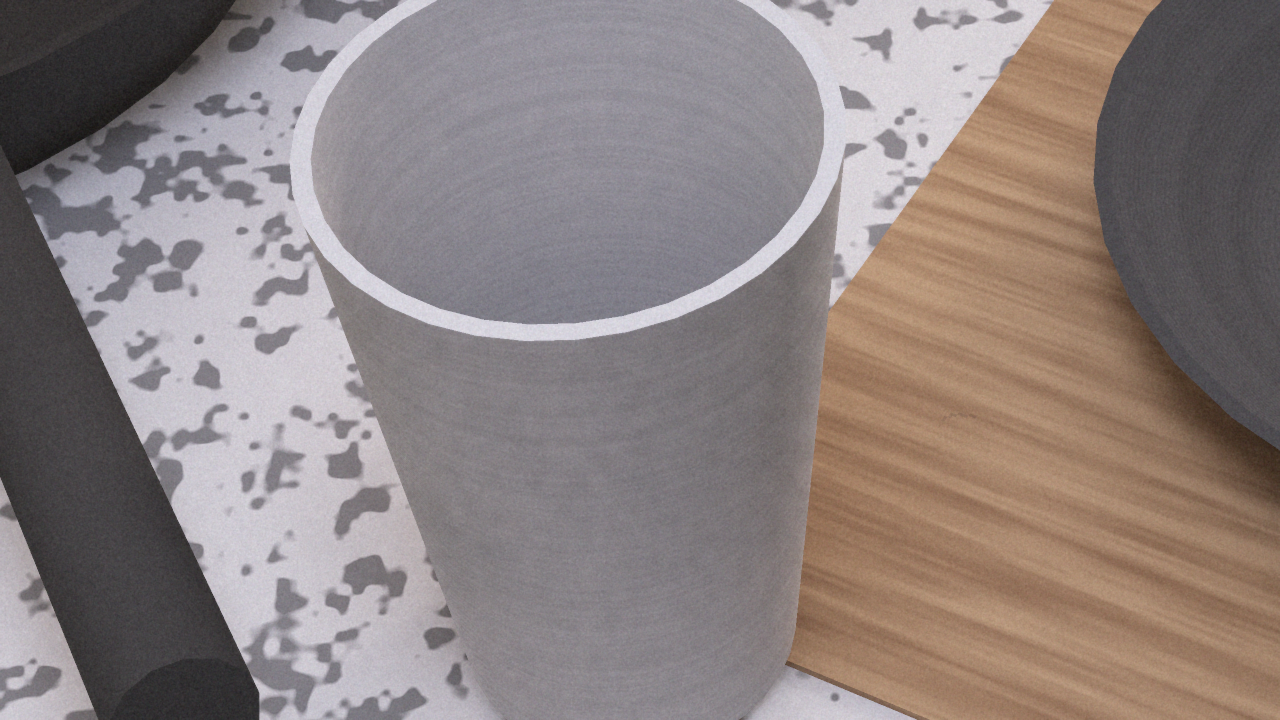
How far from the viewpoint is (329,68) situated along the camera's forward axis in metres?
0.473

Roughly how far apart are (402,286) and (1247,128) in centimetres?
17.7

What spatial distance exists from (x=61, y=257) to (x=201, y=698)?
178 millimetres

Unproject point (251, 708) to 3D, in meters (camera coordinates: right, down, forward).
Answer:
(-0.055, 0.049, 0.459)

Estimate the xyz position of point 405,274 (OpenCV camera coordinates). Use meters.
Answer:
(-0.036, -0.013, 0.500)

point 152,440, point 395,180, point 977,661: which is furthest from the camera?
point 152,440

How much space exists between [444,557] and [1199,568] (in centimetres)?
13.0

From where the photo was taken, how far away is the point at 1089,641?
532mm

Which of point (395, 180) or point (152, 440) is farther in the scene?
point (152, 440)

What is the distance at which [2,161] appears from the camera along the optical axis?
569mm

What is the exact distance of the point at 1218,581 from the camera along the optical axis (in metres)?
0.538

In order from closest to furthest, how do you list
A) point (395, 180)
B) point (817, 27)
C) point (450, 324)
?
point (450, 324) → point (395, 180) → point (817, 27)

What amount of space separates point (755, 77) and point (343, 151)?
0.062 meters

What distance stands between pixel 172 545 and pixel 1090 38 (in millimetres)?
236

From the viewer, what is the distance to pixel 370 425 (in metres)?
0.578

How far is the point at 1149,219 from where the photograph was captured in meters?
0.567

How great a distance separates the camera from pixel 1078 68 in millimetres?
624

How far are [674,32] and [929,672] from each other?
11.6 cm

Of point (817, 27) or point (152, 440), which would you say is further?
point (817, 27)

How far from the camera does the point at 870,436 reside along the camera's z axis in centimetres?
56.5

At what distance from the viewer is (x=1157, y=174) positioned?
57.6cm

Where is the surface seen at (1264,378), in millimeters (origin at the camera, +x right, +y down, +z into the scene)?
(104, 3, 545)

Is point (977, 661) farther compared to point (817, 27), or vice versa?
point (817, 27)
